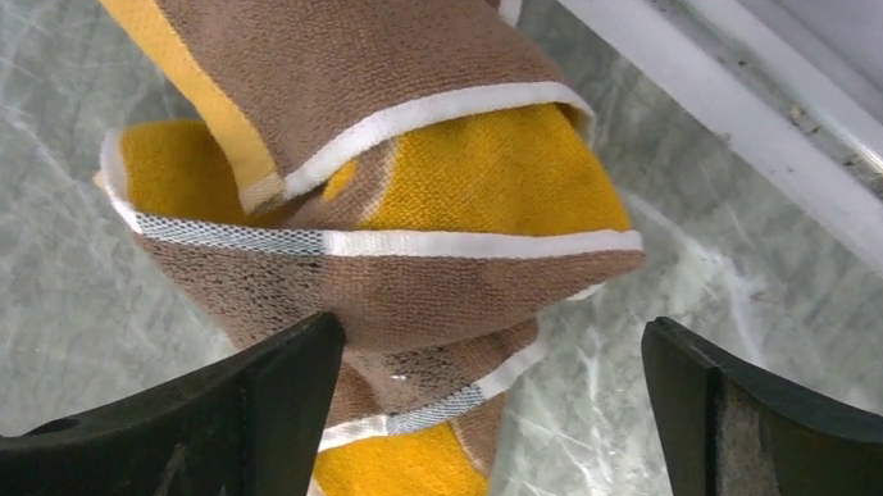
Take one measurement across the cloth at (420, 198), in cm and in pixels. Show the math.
True span ~ 12.3 cm
Endpoints: (187, 292), (589, 131)
Span in the image = sqrt((589 - 187)**2 + (292 - 131)**2) = 433 px
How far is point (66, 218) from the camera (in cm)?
21.6
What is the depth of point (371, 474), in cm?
19.8
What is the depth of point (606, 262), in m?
0.14
